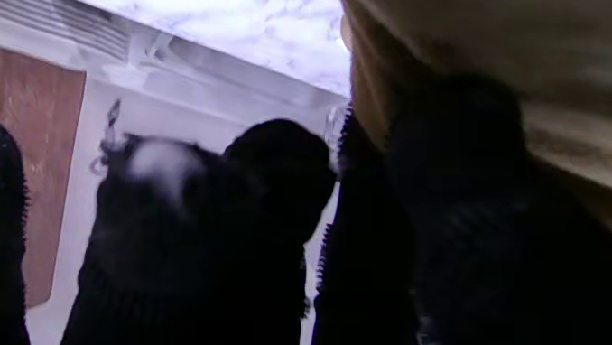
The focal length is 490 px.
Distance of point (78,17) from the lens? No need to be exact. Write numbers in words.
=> forty-five centimetres
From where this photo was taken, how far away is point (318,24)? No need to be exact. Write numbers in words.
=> forty-three centimetres
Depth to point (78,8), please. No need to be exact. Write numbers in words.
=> forty-four centimetres
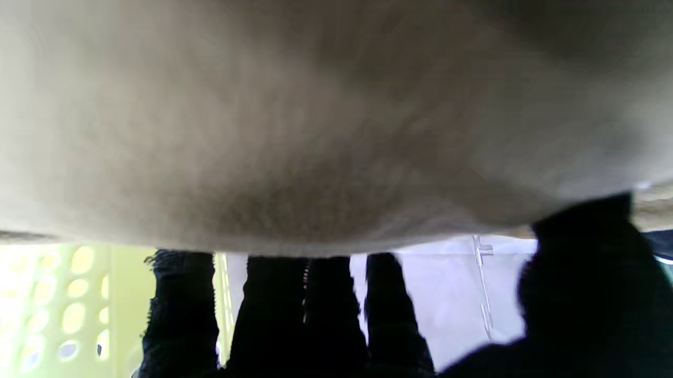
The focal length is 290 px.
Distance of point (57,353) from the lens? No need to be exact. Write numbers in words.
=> sixteen centimetres
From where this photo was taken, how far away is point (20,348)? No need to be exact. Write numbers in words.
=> sixteen centimetres
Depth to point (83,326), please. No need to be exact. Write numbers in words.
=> seventeen centimetres
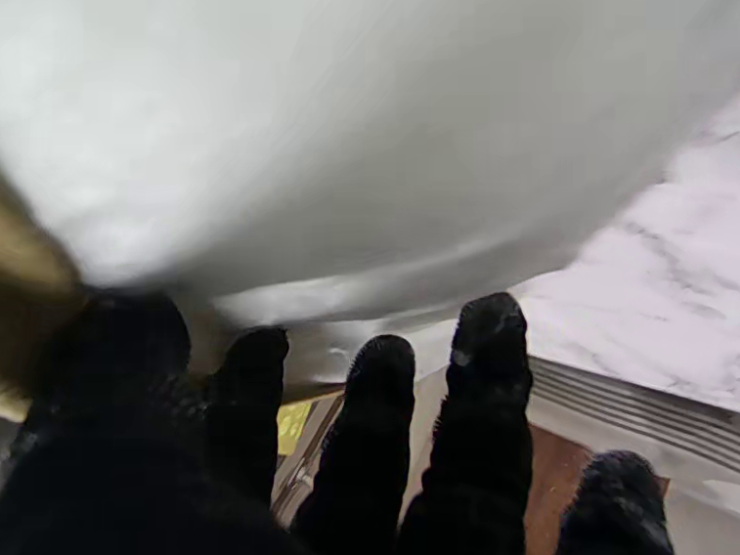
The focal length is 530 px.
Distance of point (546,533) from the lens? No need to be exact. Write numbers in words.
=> forty-five centimetres
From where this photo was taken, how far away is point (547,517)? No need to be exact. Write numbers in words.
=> forty-six centimetres
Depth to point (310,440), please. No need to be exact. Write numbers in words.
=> sixty-one centimetres
